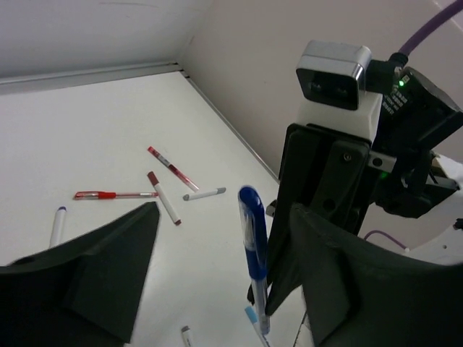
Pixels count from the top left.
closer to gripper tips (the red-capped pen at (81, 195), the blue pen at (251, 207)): the blue pen
